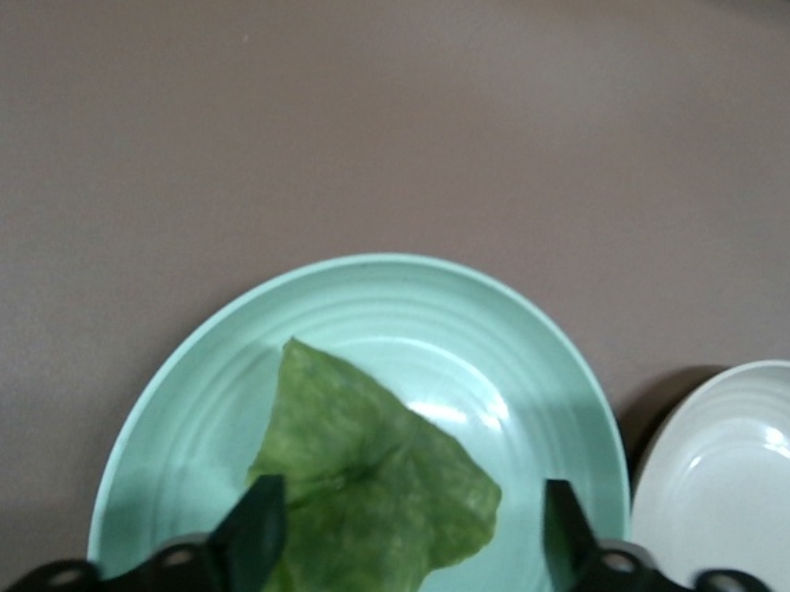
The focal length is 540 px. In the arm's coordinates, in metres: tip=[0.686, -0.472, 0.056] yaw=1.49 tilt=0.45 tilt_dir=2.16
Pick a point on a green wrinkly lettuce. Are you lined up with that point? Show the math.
Green wrinkly lettuce: at (390, 503)
Going straight down, the gripper lands at: (384, 495)
Gap right in the picture ≈ 0.002 m
Gap up in the picture ≈ -0.003 m
Picture right, in the arm's axes = (cos(yaw), sin(yaw)) = (cos(1.49), sin(1.49)) = (0.081, 0.997)
Picture up, in the arm's axes = (-sin(yaw), cos(yaw)) = (-0.997, 0.081)
Move = gap right × picture right + gap up × picture up = 0.002 × (0.081, 0.997) + (-0.003) × (-0.997, 0.081) = (0.003, 0.002) m
Target = tip + move = (0.686, -0.472) + (0.003, 0.002) = (0.689, -0.470) m
Distance to move = √(0.003² + 0.002²) = 0.004 m
Lined up (within 0.02 m)? 0.004 < 0.02, so yes
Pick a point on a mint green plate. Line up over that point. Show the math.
Mint green plate: at (451, 338)
Going straight down, the gripper lands at: (384, 495)
Gap right in the picture ≈ 0.031 m
Gap up in the picture ≈ 0.061 m
Picture right, in the arm's axes = (cos(yaw), sin(yaw)) = (cos(1.49), sin(1.49)) = (0.081, 0.997)
Picture up, in the arm's axes = (-sin(yaw), cos(yaw)) = (-0.997, 0.081)
Move = gap right × picture right + gap up × picture up = 0.031 × (0.081, 0.997) + 0.061 × (-0.997, 0.081) = (-0.058, 0.036) m
Target = tip + move = (0.686, -0.472) + (-0.058, 0.036) = (0.628, -0.436) m
Distance to move = √((-0.058)² + 0.036²) = 0.068 m
Lined up to begin with (within 0.02 m)? 0.068 ≥ 0.02, so no
